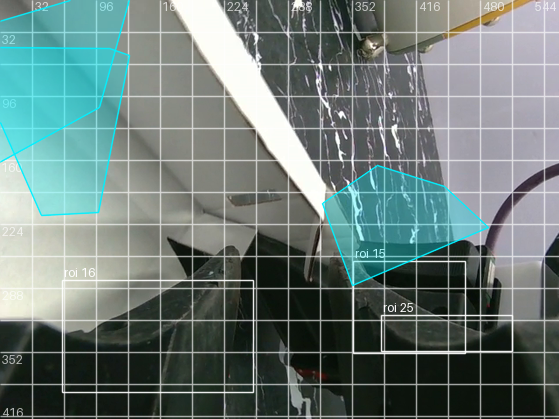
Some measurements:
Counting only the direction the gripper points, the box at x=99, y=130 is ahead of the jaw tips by 47 mm.
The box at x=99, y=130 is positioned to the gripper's left.
